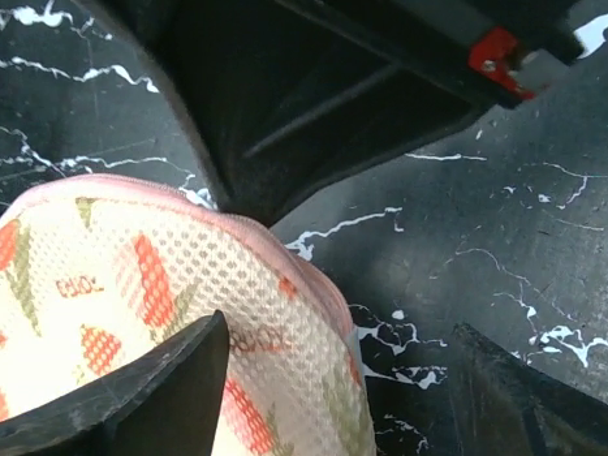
Where in the image can you see the laundry bag? (125, 301)
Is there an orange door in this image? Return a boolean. false
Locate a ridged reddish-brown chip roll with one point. not in the image
